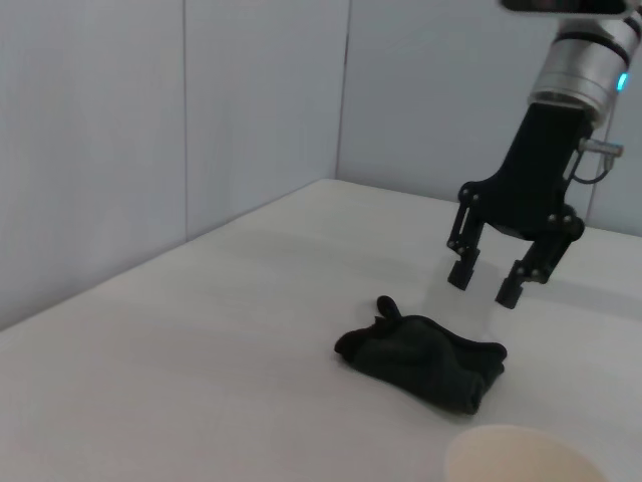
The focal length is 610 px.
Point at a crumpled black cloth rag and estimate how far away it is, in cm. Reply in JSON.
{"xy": [421, 359], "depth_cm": 45.1}
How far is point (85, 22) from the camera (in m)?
0.512
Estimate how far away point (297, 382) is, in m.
0.461
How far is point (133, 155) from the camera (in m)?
0.597
